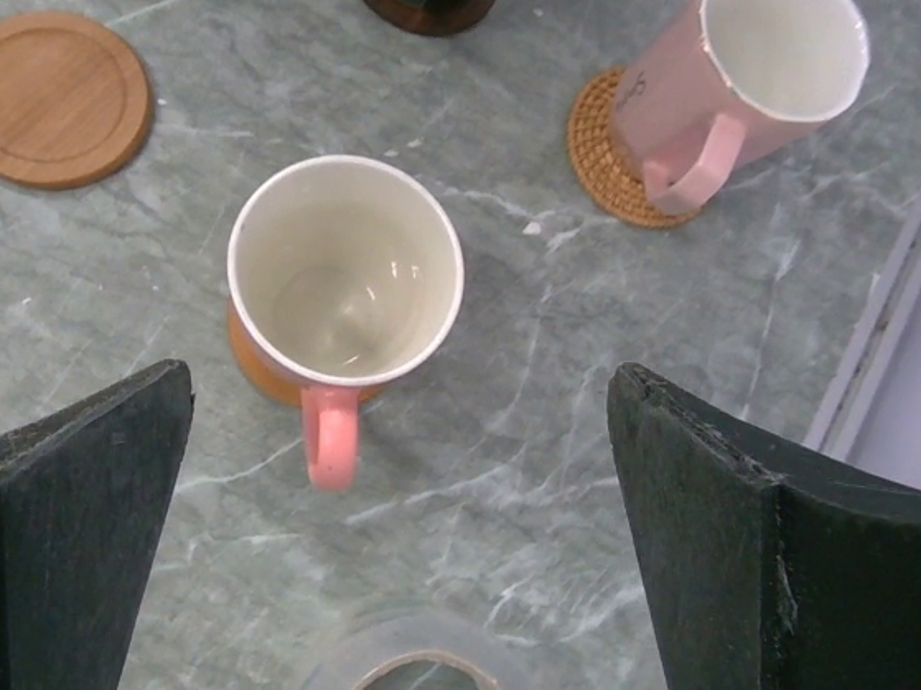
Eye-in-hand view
**Question:** Please say distance from gripper finger tip until the dark brown coaster at pixel (46, 96). Use cm.
**Answer:** 28.0 cm.

**Question:** Give me the range from the camera to the pink mug at pixel (760, 22). Use cm.
**Answer:** 33.2 cm.

**Question:** lateral offset of the woven round tan coaster at pixel (615, 188) from the gripper fingers (cm)?
**Answer:** 11.0 cm right.

**Question:** What's the along-axis gap between the gripper tips and the woven round tan coaster at pixel (615, 188) (cm)?
**Answer:** 21.9 cm.

**Question:** left/right distance from the fingertips to the pink mug at pixel (760, 22)
Use cm.
**Answer:** 16.1 cm right.

